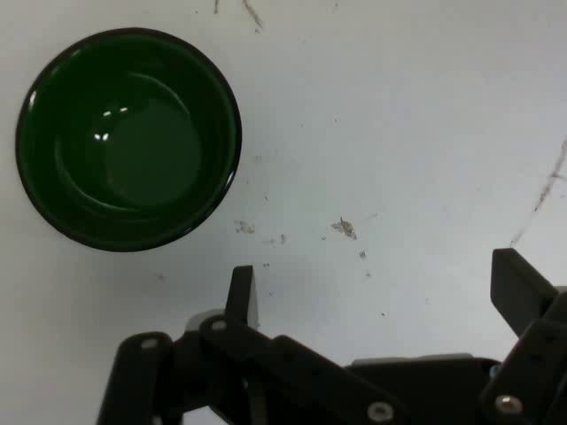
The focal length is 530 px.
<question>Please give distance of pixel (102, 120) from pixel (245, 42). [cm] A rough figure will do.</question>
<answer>My estimate is 13 cm.</answer>
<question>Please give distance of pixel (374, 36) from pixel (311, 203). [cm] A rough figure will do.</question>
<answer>My estimate is 14 cm.</answer>
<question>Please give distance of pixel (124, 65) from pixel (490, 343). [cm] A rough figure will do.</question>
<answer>My estimate is 34 cm.</answer>
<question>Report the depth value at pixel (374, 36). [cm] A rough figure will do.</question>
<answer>43 cm or so.</answer>
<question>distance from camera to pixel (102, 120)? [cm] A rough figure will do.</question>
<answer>Around 41 cm.</answer>
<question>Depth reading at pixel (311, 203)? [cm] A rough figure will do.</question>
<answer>Pixel (311, 203) sits about 42 cm away.</answer>
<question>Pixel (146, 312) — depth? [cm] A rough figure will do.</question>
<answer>42 cm, roughly.</answer>
